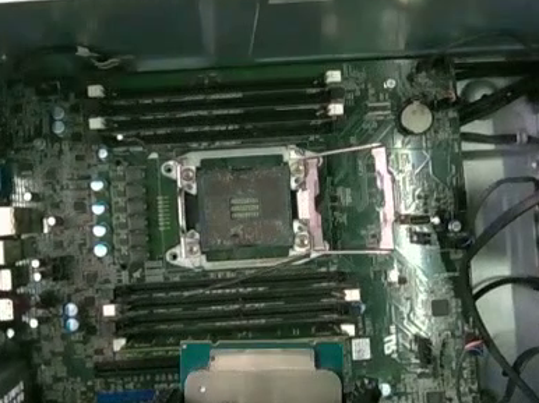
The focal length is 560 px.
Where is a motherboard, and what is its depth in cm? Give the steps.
Pixel: (277, 202)
Opposite edges: (19, 263), (454, 265)
Apparent span = √((454 − 19)² + (265 − 263)²) = 435 px
Actual span ≈ 28.0 cm
Depth = focal length × actual span ÷ apparent span = 560 × 28.0 ÷ 435 = 36.0 cm
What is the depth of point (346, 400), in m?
0.146
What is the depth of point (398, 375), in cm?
35.4
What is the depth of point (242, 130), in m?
0.357
